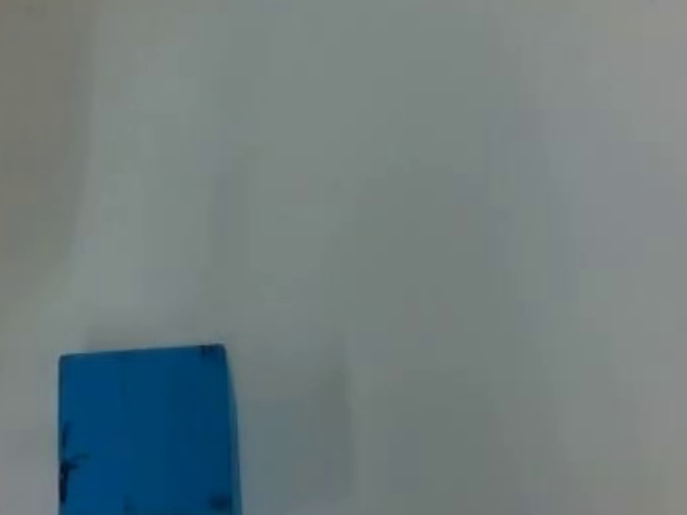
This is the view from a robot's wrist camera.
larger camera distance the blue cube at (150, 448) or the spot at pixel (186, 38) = the spot at pixel (186, 38)
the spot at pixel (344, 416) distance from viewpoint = 15.4 inches
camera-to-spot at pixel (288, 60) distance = 17.6 inches
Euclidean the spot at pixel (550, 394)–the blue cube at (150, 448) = 5.3 inches
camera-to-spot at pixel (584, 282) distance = 16.3 inches
